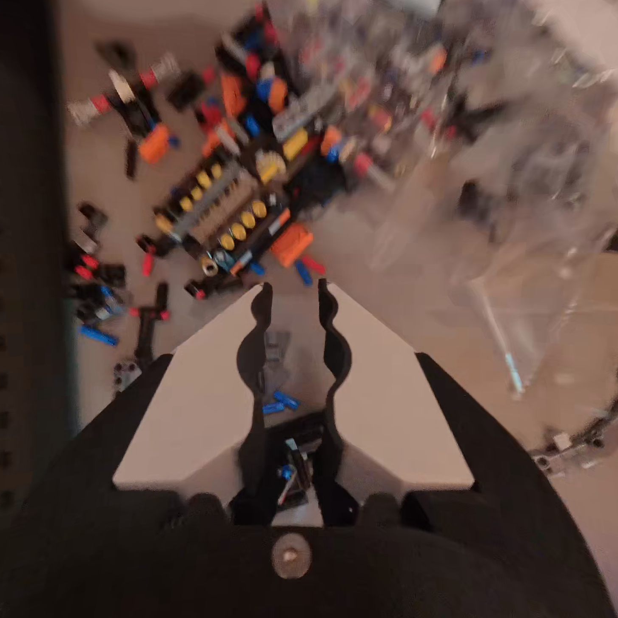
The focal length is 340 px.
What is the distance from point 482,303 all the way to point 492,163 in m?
0.084

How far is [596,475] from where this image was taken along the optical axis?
196 millimetres

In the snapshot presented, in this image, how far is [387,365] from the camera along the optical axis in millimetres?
90

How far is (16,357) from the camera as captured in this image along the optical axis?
0.184 metres

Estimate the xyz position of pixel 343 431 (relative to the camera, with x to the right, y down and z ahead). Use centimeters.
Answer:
(0.7, 2.6, 7.2)

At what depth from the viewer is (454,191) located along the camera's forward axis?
0.689 ft

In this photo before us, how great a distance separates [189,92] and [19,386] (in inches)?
7.81

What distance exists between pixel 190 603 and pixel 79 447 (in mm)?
40

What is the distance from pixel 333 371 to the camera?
11.1cm

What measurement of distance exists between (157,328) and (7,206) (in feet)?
0.351

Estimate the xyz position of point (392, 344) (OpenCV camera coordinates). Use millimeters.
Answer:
(24, 10, 98)

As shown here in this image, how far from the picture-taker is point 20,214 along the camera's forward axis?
0.191 meters

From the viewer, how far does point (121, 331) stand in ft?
0.682

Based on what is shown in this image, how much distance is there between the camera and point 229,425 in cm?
7.2

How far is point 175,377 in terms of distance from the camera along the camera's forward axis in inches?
3.28

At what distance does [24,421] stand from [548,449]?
0.293m

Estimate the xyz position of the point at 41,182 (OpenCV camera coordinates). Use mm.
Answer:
(-159, -75, 199)

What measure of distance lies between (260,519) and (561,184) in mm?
221
